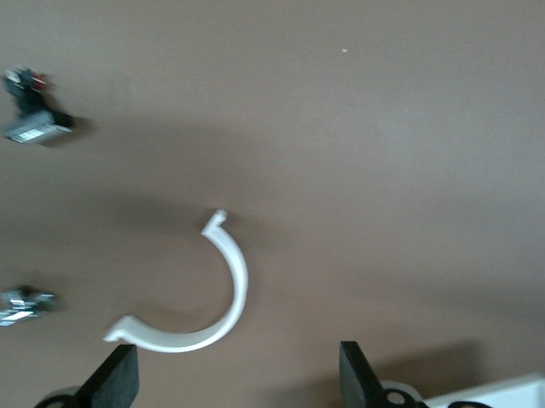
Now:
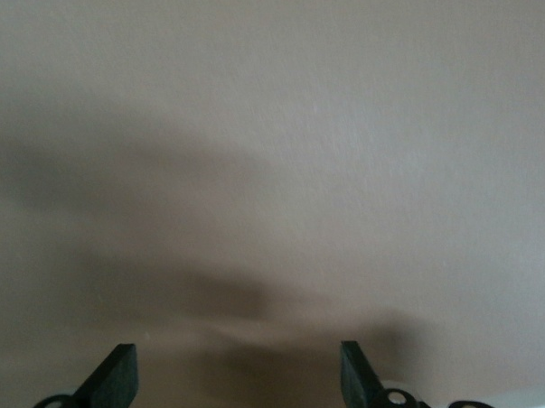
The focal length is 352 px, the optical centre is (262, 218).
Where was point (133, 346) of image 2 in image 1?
on the gripper
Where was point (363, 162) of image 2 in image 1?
[434, 267]
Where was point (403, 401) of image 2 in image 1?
on the gripper
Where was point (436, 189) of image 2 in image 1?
[474, 273]
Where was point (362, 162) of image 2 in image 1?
[434, 267]
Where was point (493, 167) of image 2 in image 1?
[504, 258]
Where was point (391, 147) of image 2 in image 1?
[448, 258]
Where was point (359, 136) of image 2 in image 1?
[431, 256]
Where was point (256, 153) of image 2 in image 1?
[382, 272]
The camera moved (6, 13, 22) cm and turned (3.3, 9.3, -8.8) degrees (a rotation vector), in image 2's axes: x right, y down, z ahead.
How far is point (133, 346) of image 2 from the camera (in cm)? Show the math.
In image 1: it moves with the camera, so can't triangulate
Estimated depth ≈ 14.8 cm
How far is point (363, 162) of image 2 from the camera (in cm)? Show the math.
In image 1: (434, 267)
Lens distortion: small
Without the rotation = (434, 267) rotated by (-3.3, -9.3, 8.8) degrees = (359, 305)
Parallax in y = 305 − 162 = 143 px
Pixels from centre = 305 − 218 = 87 px
Depth = (focal length × move down − pixels from centre × move ahead) / parallax = (352 × 13 − 87 × 22) / 143 = (4576 − 1914) / 143 = 2662 / 143 = 18.6 cm
